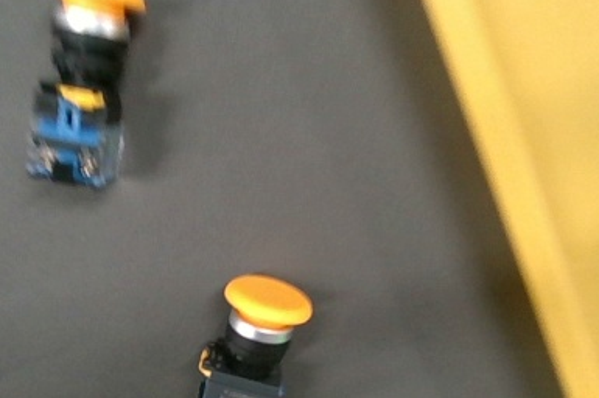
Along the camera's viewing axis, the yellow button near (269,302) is 26 cm out.
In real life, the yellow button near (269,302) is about 4 cm long.
